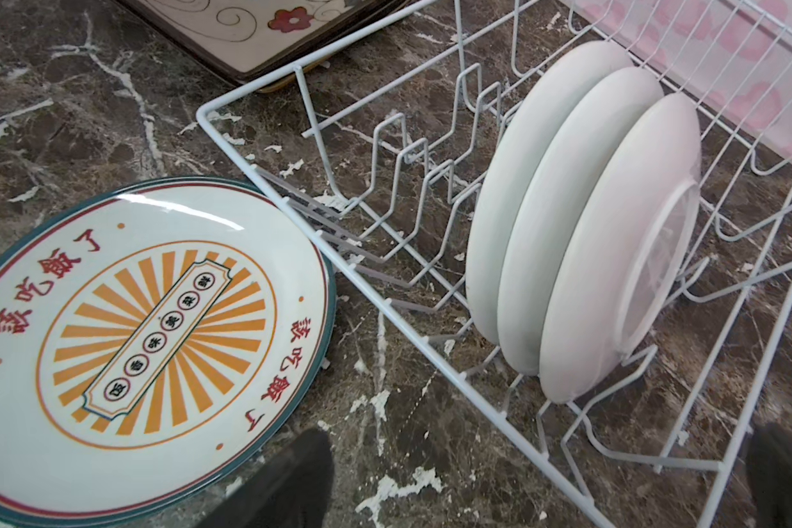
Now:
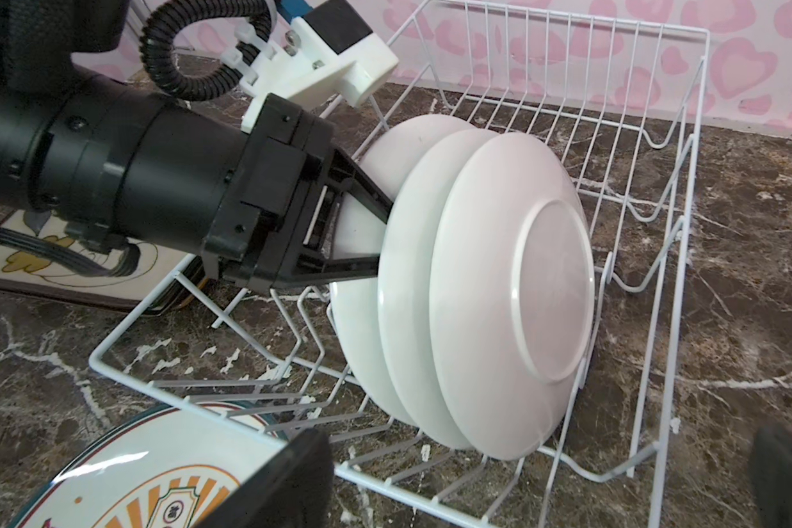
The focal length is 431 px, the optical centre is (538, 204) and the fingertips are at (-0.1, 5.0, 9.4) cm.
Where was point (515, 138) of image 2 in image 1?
[687, 104]
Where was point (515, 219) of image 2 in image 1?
[667, 185]
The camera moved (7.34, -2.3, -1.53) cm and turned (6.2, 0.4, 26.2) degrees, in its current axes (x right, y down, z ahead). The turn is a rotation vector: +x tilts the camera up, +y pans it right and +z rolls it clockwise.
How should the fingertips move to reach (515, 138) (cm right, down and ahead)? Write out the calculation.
Same point in image 1: (687, 104)
Lens distortion: small
With the camera's turn undone = (687, 104) rotated by (-6.2, -0.4, -26.2) degrees = (632, 98)
Parallax in x = 632 − 515 = 117 px
Pixels from centre = 632 − 538 = 94 px
Depth = (focal length × move right − pixels from centre × move ahead) ÷ parallax = (431 × 7.34 − 94 × (-1.53)) ÷ 117 = (3163.54 − (-143.82)) ÷ 117 = 3307.36 ÷ 117 = 28.3 cm
Right of the camera ≈ -1.5 cm
Down from the camera ≈ -4.0 cm
Offset = (right, down, depth) − fingertips = (-1.5, -4.0, 28.3) − (-0.1, 5.0, 9.4) = (-1.4, -9.0, 18.9) cm
Between the fingers? no
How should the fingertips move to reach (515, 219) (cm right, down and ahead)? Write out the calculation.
Same point in image 1: (667, 185)
Lens distortion: small
With the camera's turn undone = (667, 185) rotated by (-6.2, -0.4, -26.2) degrees = (652, 176)
Parallax in x = 652 − 515 = 137 px
Pixels from centre = 652 − 538 = 114 px
Depth = (focal length × move right − pixels from centre × move ahead) ÷ parallax = (431 × 7.34 − 114 × (-1.53)) ÷ 137 = (3163.54 − (-174.42)) ÷ 137 = 3337.96 ÷ 137 = 24.4 cm
Right of the camera = (x − centre x) × depth ÷ focal length = (515 − 538) × 24.4 ÷ 431 = -1.3 cm
Down from the camera = (y − centre y) × depth ÷ focal length = (219 − 204) × 24.4 ÷ 431 = 0.8 cm
Offset = (right, down, depth) − fingertips = (-1.3, 0.8, 24.4) − (-0.1, 5.0, 9.4) = (-1.2, -4.2, 15.0) cm
Between the fingers? no
